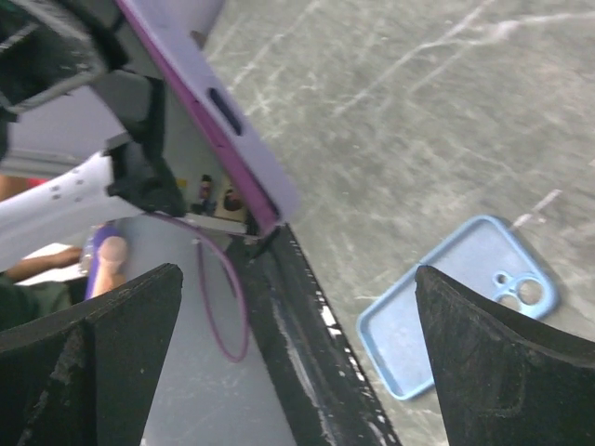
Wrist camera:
- less depth (the spot at (169,283) vs the spot at (570,346)): the spot at (570,346)
- farthest of the spot at (377,36) and the spot at (544,163): the spot at (377,36)
- distance from the spot at (544,163) to the spot at (169,283): 24 cm
- which farther the spot at (479,64) vs the spot at (395,111): the spot at (395,111)
- line length the spot at (479,64) to the spot at (377,36): 11 cm
